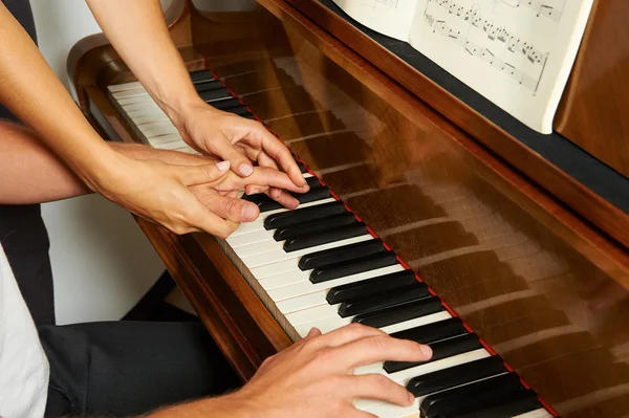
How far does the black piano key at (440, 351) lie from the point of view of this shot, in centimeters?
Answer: 99.2 centimeters
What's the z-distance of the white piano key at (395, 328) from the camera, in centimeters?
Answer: 101.7 centimeters
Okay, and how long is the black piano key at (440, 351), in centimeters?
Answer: 8.4 centimeters
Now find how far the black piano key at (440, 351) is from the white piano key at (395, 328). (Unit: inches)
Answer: 1.9 inches
